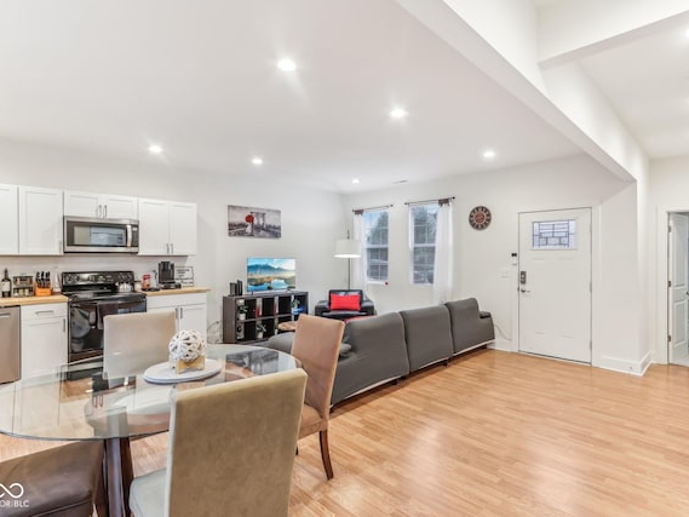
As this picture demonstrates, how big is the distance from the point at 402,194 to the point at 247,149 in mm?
3020

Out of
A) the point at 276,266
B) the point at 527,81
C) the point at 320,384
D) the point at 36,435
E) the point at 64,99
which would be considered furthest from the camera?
the point at 276,266

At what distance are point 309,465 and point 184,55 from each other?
109 inches

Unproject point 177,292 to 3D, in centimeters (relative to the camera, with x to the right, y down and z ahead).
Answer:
(-212, 43, 497)

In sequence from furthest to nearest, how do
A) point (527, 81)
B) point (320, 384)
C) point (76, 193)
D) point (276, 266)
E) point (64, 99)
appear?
point (276, 266)
point (76, 193)
point (64, 99)
point (320, 384)
point (527, 81)

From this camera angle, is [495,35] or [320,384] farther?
[320,384]

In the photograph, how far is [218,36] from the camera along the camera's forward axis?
225 centimetres

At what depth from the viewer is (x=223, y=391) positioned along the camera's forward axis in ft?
4.02

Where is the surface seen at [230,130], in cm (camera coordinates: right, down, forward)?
(-114, -130, 390)

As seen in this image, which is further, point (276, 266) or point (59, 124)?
point (276, 266)

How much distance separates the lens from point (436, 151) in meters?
4.61

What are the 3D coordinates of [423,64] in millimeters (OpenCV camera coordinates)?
(527, -1286, 2508)

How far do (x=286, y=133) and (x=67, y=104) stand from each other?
6.05ft

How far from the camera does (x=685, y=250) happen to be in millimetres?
5187

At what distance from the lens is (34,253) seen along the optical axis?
14.0 feet

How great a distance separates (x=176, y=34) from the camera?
2.24 meters

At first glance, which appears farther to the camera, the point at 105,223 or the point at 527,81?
the point at 105,223

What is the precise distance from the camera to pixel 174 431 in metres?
1.19

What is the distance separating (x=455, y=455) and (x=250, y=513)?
1.72 meters

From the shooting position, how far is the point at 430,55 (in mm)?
2384

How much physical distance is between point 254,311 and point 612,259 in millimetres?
4818

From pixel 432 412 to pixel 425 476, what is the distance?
3.23 ft

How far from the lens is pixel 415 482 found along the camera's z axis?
91.4 inches
